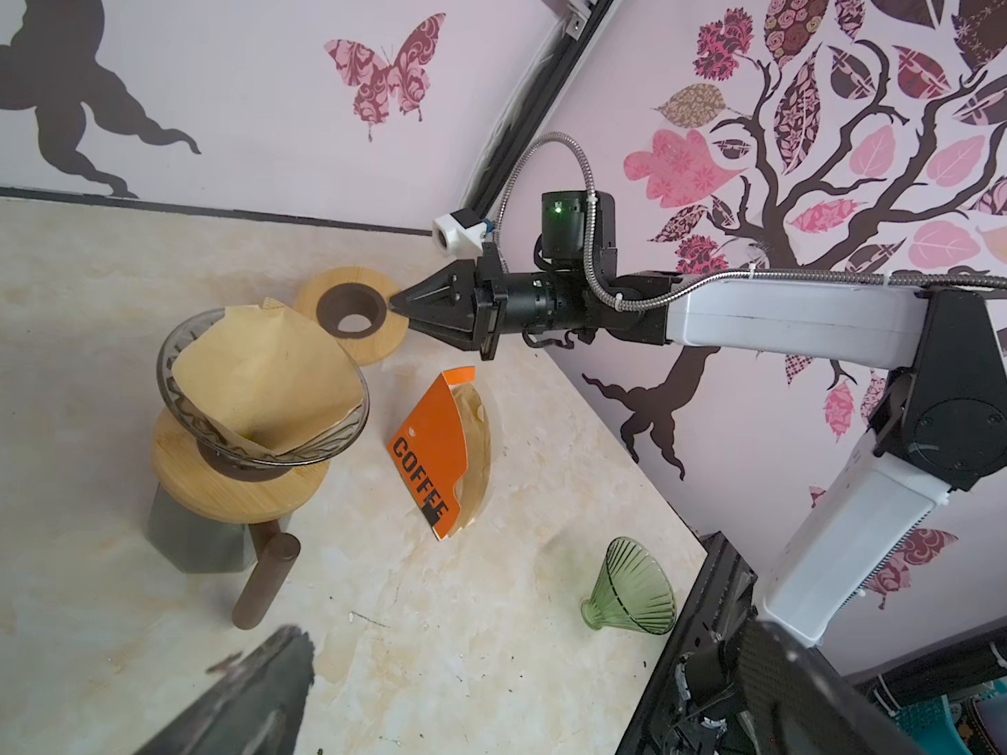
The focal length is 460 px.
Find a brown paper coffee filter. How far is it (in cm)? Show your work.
Location: (469, 490)
Edge pixels: (470, 383), (473, 519)
Size in the image = √((473 - 470)² + (519 - 383)²) = 136 px
Real size ≈ 13.3 cm
Distance from the camera = focal length × real size / size in the image = 460 × 13.3 / 136 = 45.0 cm
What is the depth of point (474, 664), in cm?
40.5
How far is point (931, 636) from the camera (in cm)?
65.8
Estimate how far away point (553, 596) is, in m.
0.502
